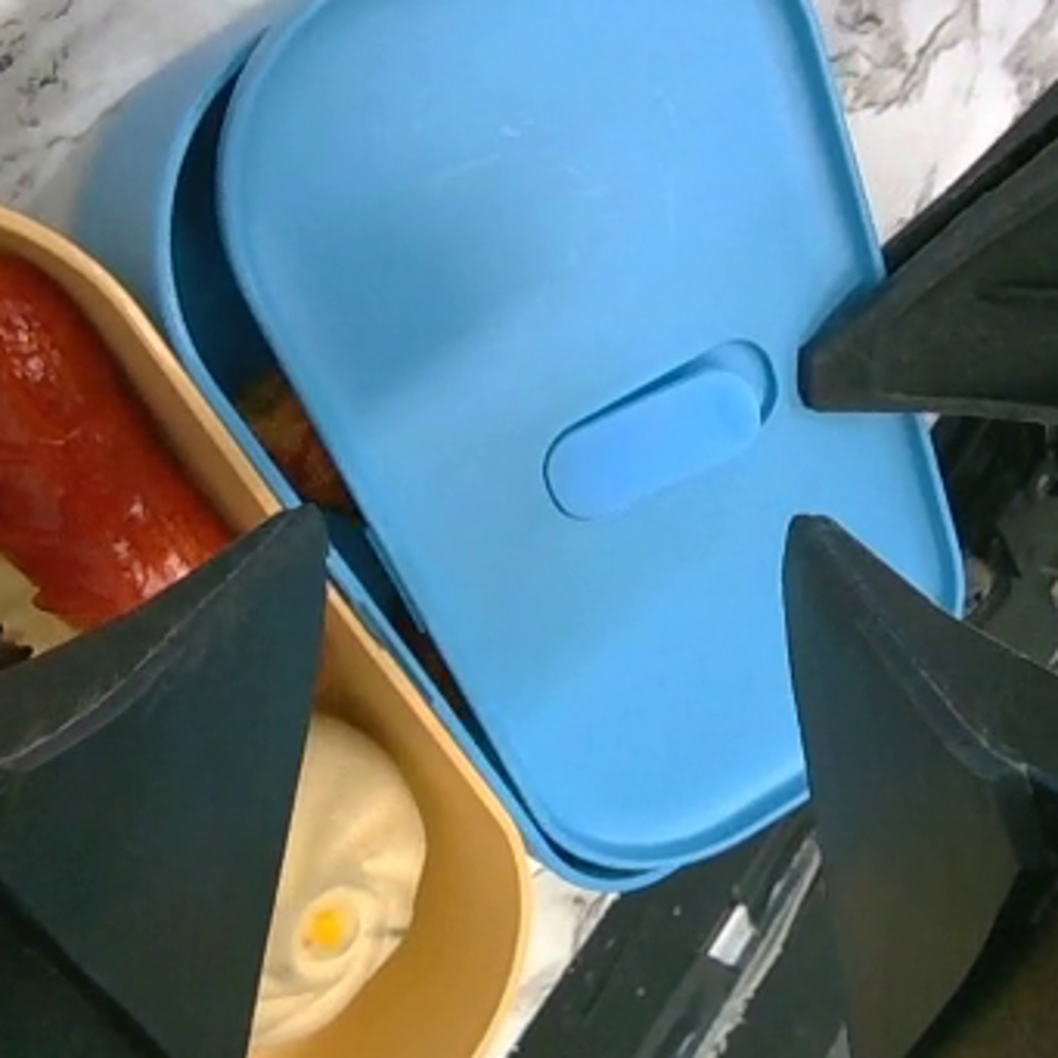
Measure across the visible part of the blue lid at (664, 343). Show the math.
Real size: about 10.2 cm
Edges: (359, 496), (872, 240)
Size in the image = sqrt((872 - 359)^2 + (496 - 240)^2) = 573 px
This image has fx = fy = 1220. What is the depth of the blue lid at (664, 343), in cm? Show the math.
Distance from the camera = focal length * real size / size in the image = 1220 * 10.2 / 573 = 21.7 cm
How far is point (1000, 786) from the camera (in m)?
0.070
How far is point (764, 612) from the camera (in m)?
0.242
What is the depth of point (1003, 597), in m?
0.424
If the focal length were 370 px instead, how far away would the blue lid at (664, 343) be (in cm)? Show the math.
Distance from the camera = focal length * real size / size in the image = 370 * 10.2 / 573 = 6.6 cm
